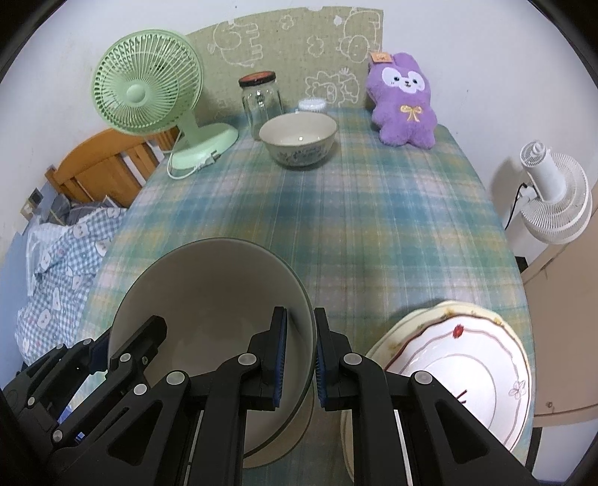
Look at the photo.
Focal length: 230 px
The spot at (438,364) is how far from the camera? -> about 165mm
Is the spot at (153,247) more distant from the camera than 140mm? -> yes
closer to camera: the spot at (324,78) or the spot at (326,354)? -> the spot at (326,354)
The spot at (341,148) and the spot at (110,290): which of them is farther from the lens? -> the spot at (341,148)
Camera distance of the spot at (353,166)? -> about 358mm
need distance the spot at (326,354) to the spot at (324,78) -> about 552mm
